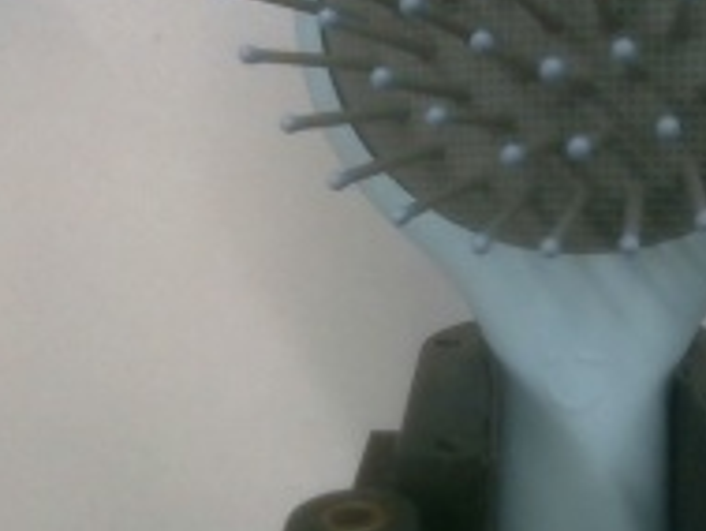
[request] What's the camera's distance to the brush at [592, 428]?
[reply] Close to 3.3 inches.
[request] the point at [136, 207] further than 10 inches from cam
[reply] No.
[request] Estimate how far from the lens the point at [487, 360] is.
[reply] 3.6 inches.
[request] Depth check: which is nearer the camera, the point at [113, 263] or the point at [584, 102]?
[reply] The point at [584, 102] is closer.
[request] How far off is the point at [472, 289] from whoever took this picture?
[reply] 3.5 inches, roughly.
[request] What's the distance from my viewpoint to the point at [113, 289]?
[reply] About 7.7 inches.
[request] Guess how far the point at [480, 196] is from the lens.
[reply] Looks like 3.4 inches.
[request] Please compute the straight-line distance between the point at [584, 102] and the brush at [592, 428].
[reply] I'd say 1.3 inches.
